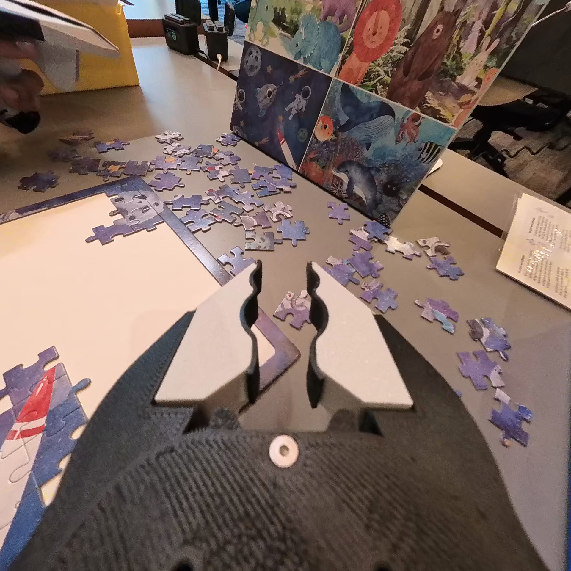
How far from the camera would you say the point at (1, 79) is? About 25.3 cm
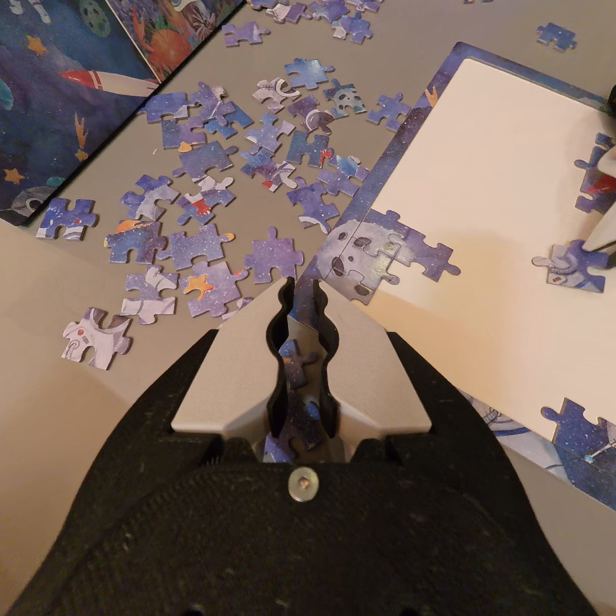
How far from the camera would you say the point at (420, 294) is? About 16.6 cm
